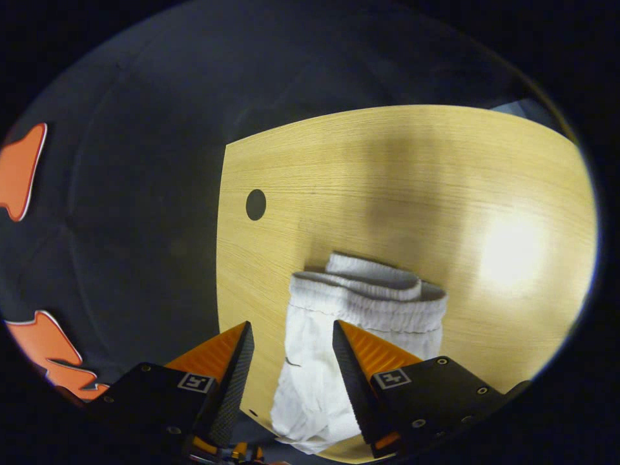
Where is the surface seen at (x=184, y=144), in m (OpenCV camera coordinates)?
(-0.237, -0.197, 0.314)

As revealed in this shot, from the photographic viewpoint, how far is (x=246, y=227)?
0.34 metres

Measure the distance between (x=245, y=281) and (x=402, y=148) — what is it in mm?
324

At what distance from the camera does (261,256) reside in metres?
0.31

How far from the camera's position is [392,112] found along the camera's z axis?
182 millimetres

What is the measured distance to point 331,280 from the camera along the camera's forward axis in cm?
21.2

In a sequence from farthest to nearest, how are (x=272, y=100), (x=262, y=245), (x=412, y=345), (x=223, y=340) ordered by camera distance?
(x=272, y=100) > (x=262, y=245) > (x=412, y=345) > (x=223, y=340)

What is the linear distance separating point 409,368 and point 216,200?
0.44 meters

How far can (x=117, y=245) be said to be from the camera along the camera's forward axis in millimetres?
234

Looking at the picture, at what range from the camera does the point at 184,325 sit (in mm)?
348

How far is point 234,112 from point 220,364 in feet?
1.62

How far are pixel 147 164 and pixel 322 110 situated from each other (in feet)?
1.34

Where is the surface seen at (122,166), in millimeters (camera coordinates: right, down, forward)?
(-309, -131, 223)

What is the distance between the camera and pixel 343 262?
0.710ft

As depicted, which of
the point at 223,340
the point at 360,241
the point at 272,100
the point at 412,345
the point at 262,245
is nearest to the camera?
the point at 223,340

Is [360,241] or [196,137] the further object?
[196,137]

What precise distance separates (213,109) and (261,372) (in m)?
0.63

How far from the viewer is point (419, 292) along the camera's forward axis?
0.16 m

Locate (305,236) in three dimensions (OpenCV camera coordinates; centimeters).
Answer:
(-0.6, 0.5, 25.8)

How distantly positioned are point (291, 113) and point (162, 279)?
509 mm

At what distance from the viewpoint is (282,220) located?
0.28 m

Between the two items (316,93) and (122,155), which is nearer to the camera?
(122,155)

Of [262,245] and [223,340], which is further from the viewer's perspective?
[262,245]
